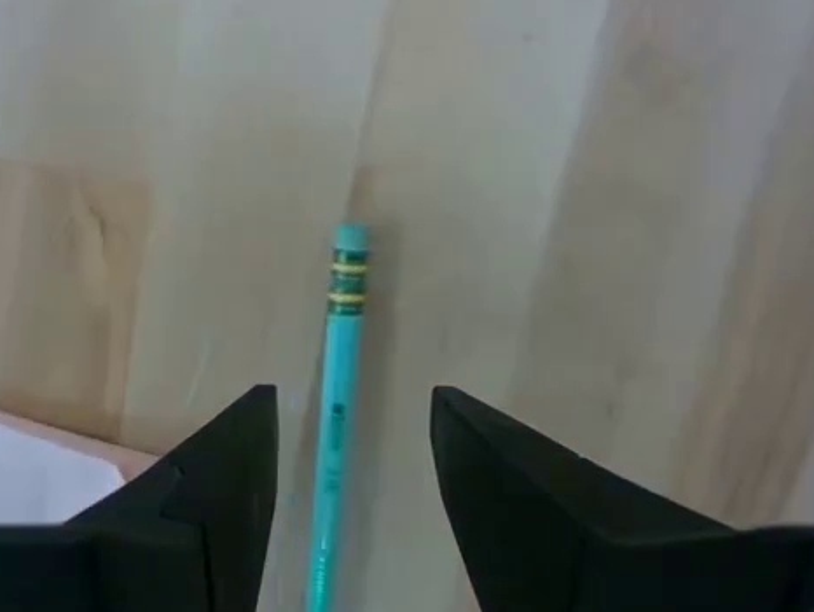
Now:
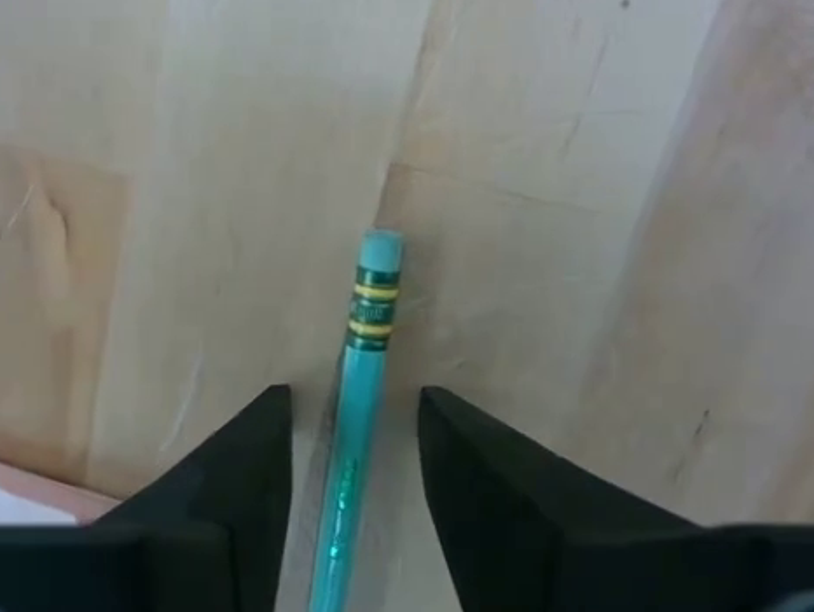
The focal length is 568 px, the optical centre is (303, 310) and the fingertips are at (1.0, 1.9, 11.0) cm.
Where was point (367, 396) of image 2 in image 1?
[348, 353]
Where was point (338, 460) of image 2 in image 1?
[328, 408]
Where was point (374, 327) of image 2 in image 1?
[350, 296]
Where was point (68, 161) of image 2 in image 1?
[103, 178]
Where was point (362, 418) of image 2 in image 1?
[346, 371]
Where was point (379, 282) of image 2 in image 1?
[351, 259]
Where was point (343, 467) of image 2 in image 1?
[333, 414]
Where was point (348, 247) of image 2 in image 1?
[324, 235]
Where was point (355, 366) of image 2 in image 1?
[336, 328]
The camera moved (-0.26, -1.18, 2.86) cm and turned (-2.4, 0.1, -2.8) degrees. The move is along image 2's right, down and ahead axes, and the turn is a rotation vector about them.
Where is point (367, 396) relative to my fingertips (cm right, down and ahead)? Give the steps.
In image 1: (348, 353)
Lens distortion: small
With the camera's turn undone = (348, 353) rotated by (2.4, -0.1, 2.8) degrees = (345, 331)
Shift in y = 331 - 396 = -65 px
Pixels from centre = 331 - 310 = 21 px
Depth = (focal length × move down - pixels from centre × move ahead) / shift = (568 × (-1.18) - 21 × 2.86) / (-65) = (-670.24 - 60.06) / (-65) = -730.3 / (-65) = 11.2 cm
Right of the camera = (x - centre x) × depth / focal length = (367 - 303) × 11.2 / 568 = 1.3 cm
Down from the camera = (y - centre y) × depth / focal length = (396 - 310) × 11.2 / 568 = 1.7 cm
From the fingertips = (right, down, depth) - fingertips = (1.3, 1.7, 11.2) - (1.0, 1.9, 11.0) = (0.3, -0.2, 0.2) cm
Between the fingers? yes
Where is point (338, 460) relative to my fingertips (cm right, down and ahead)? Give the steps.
In image 1: (328, 408)
Lens distortion: small
With the camera's turn undone = (328, 408) rotated by (2.4, -0.1, 2.8) degrees = (323, 385)
Shift in y = 385 - 460 = -75 px
Pixels from centre = 385 - 310 = 75 px
Depth = (focal length × move down - pixels from centre × move ahead) / shift = (568 × (-1.18) - 75 × 2.86) / (-75) = (-670.24 - 214.5) / (-75) = -884.74 / (-75) = 11.8 cm
Right of the camera = (x - centre x) × depth / focal length = (338 - 303) × 11.8 / 568 = 0.7 cm
Down from the camera = (y - centre y) × depth / focal length = (460 - 310) × 11.8 / 568 = 3.1 cm
From the fingertips = (right, down, depth) - fingertips = (0.7, 3.1, 11.8) - (1.0, 1.9, 11.0) = (-0.3, 1.2, 0.8) cm
Between the fingers? maybe
